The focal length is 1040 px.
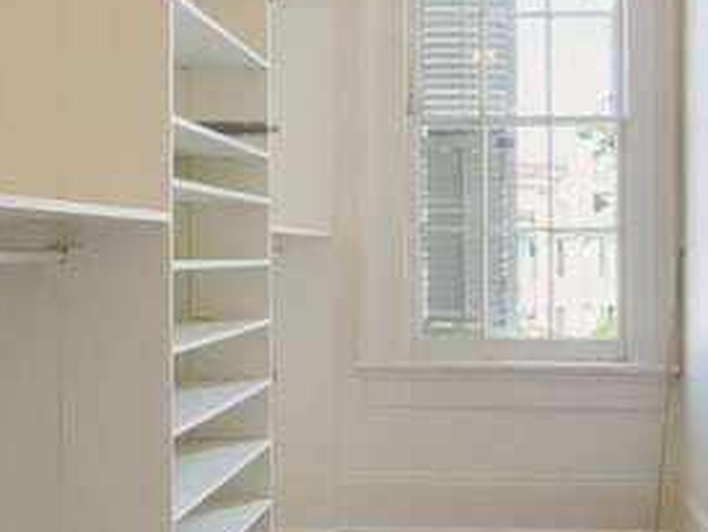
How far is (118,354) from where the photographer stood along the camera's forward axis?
204cm

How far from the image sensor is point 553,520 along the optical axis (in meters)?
3.94

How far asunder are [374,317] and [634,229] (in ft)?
3.44

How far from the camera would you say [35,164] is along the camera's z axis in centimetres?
208

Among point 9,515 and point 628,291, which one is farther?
point 628,291

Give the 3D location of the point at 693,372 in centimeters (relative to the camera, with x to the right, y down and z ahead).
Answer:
(120, 38, 361)

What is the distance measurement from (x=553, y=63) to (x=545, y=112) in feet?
0.64

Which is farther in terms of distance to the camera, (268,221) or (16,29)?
(268,221)

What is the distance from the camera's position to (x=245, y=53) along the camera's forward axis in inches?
106

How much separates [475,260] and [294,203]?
74 cm

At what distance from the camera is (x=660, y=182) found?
3895 mm

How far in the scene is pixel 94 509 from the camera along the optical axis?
6.67 ft

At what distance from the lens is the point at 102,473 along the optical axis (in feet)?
6.68

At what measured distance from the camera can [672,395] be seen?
3871 millimetres

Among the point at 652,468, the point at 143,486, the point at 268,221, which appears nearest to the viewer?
the point at 143,486

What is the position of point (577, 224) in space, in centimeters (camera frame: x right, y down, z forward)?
(87, -16, 399)

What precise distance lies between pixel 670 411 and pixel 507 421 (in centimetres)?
62

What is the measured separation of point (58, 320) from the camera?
2046mm

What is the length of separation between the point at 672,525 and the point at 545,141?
1.54 metres

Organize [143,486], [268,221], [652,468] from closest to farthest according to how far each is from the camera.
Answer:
[143,486], [268,221], [652,468]

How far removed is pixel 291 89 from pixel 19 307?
7.12 ft

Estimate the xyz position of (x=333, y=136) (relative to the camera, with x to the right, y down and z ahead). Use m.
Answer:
(-0.08, -0.50, 4.02)

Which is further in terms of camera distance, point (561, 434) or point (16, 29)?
point (561, 434)
